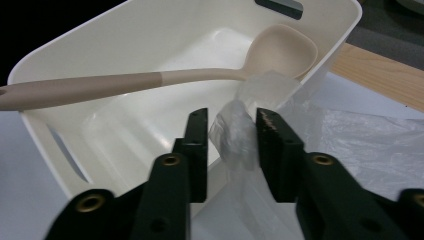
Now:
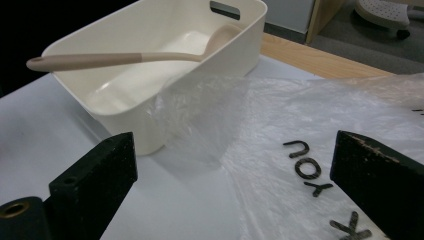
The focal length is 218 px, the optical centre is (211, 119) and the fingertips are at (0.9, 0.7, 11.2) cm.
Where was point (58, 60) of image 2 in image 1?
[32, 92]
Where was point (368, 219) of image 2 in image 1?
out of view
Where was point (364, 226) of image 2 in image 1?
out of view
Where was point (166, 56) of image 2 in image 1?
[197, 75]
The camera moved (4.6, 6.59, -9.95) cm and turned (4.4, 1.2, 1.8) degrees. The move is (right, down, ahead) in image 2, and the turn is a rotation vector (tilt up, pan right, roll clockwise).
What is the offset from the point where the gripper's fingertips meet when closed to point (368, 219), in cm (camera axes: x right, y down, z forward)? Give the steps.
Same point in image 1: out of view, so can't triangulate
Depth ≈ 19.9 cm
Right of the camera ≈ 14.5 cm
Down from the camera ≈ 9.2 cm
From the fingertips = (right, down, depth) - fingertips = (14.5, 9.2, 19.9) - (0.9, 0.7, 11.2) = (13.6, 8.5, 8.7) cm
Between the fingers? no
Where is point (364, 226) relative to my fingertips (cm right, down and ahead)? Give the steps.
Same point in image 1: out of view, so can't triangulate
Depth ≈ 19.6 cm
Right of the camera ≈ 13.9 cm
Down from the camera ≈ 9.7 cm
From the fingertips = (right, down, depth) - fingertips = (13.9, 9.7, 19.6) - (0.9, 0.7, 11.2) = (13.0, 9.0, 8.4) cm
Between the fingers? no
